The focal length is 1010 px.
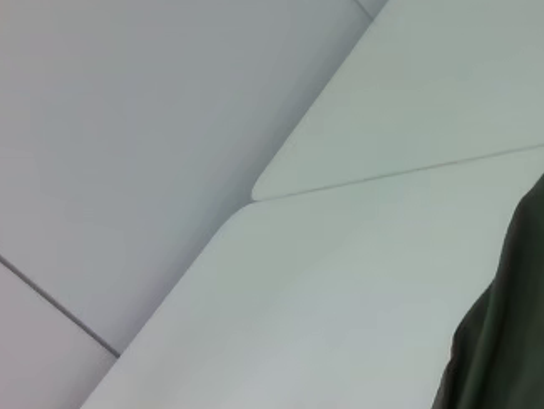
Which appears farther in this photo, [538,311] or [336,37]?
[336,37]

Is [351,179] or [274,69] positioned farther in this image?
[274,69]

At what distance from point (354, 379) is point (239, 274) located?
0.241m

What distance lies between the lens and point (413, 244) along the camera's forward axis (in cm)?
57.2

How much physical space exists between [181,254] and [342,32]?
0.274m

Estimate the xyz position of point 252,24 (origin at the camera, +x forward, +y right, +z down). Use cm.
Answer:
(92.6, -1.8, -16.5)

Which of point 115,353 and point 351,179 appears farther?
point 115,353

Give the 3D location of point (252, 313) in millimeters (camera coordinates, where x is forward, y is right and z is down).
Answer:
(674, -12, 72)

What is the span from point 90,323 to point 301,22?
338 mm

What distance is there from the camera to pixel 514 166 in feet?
1.794

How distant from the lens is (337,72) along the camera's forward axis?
91.9 cm

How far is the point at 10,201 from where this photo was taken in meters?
0.809

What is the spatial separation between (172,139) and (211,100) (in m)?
0.052

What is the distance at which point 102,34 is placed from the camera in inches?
33.54

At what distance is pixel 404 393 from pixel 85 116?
45.7 cm

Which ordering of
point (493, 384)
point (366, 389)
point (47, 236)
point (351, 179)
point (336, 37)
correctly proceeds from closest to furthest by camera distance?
1. point (493, 384)
2. point (366, 389)
3. point (351, 179)
4. point (47, 236)
5. point (336, 37)

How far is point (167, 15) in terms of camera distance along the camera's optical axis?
0.883 meters

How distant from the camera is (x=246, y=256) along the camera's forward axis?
763 millimetres

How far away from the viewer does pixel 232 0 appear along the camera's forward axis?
0.916 meters

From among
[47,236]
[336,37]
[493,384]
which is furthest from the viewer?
[336,37]

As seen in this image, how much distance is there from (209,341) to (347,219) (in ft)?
0.419

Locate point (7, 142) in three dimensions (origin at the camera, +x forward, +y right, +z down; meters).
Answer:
(0.810, -0.204, -0.049)

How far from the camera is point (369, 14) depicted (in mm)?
993
